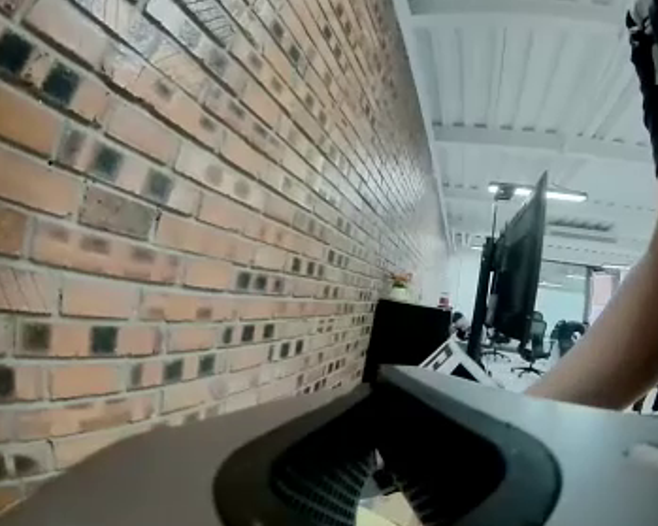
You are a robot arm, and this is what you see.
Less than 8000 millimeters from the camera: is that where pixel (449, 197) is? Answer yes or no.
Yes.

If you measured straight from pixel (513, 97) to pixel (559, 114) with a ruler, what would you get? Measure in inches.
20.9

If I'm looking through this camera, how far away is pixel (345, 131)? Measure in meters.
0.929

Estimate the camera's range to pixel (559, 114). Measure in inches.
75.7

